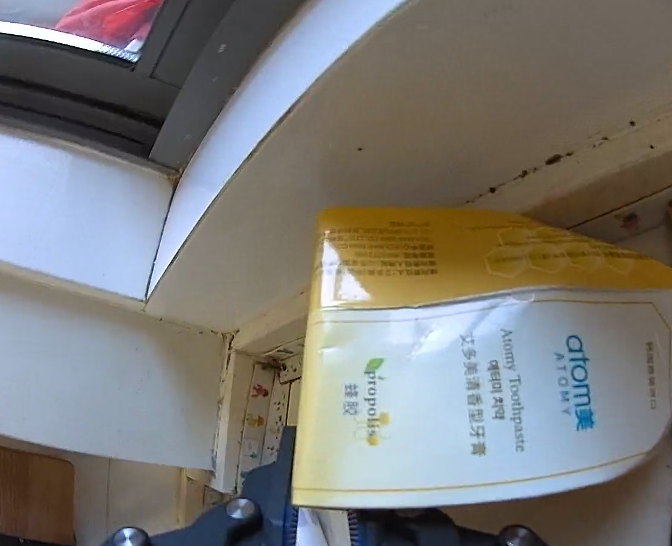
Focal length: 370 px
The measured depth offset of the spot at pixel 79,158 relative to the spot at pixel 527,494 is 178 millimeters.
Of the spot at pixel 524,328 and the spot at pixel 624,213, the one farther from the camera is the spot at pixel 624,213.
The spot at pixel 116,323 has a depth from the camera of 230 millimeters.
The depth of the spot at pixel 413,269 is 103 millimeters.
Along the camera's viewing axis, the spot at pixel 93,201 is 240 millimeters out.
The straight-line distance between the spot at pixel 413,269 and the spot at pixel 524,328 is 35 millimeters.
